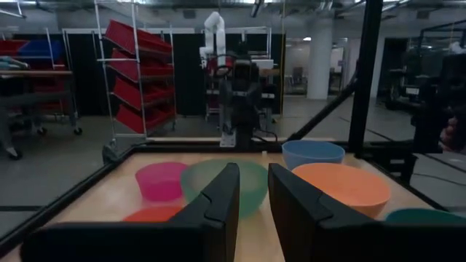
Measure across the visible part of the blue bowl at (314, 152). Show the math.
Actual size ≈ 15.5 cm
Edge pixels: (283, 156), (342, 148)
Size in the image = √((342 − 283)² + (156 − 148)²) = 60 px
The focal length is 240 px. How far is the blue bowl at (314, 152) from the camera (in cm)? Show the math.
Distance from the camera = focal length × actual size ÷ size in the image = 240 × 15.5 ÷ 60 = 62.0 cm
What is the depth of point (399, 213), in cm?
33.4
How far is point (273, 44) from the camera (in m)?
4.328
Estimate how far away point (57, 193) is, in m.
1.915
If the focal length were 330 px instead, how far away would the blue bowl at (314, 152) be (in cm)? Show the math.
Distance from the camera = focal length × actual size ÷ size in the image = 330 × 15.5 ÷ 60 = 85.2 cm
